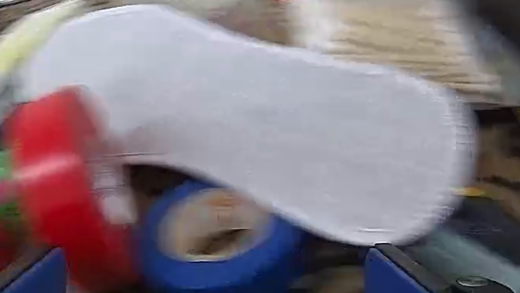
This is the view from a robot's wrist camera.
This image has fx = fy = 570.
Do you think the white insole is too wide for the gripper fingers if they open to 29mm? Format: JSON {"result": true}
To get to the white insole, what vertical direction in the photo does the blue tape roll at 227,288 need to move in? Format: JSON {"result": "up"}
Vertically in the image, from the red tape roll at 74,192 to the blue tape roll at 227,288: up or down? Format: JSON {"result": "down"}
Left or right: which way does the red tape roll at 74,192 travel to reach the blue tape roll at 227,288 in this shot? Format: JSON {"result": "right"}
